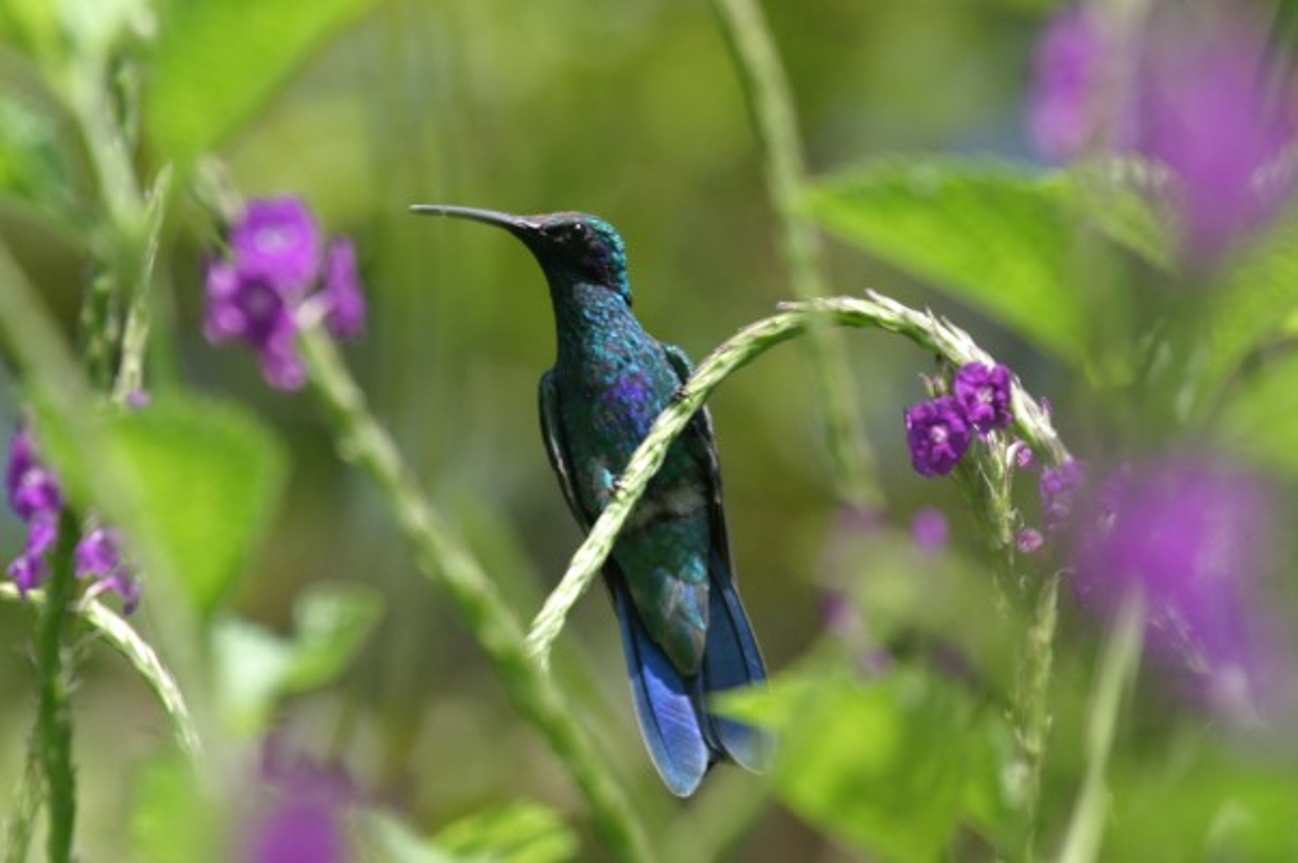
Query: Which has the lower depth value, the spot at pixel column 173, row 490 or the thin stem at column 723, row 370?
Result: Pretty sure it's the spot at pixel column 173, row 490.
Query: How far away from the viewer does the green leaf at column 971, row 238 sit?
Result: It's about 47.0 centimetres away.
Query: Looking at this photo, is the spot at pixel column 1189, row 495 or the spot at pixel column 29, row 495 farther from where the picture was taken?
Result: I think the spot at pixel column 29, row 495.
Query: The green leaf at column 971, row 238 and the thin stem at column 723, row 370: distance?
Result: It comes to 9.5 centimetres.
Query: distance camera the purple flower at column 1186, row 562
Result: Maybe 39.7 centimetres.
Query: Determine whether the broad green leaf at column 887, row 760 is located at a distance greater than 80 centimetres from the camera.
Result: no
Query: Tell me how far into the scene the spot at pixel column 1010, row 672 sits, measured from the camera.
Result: 45.8 centimetres from the camera.
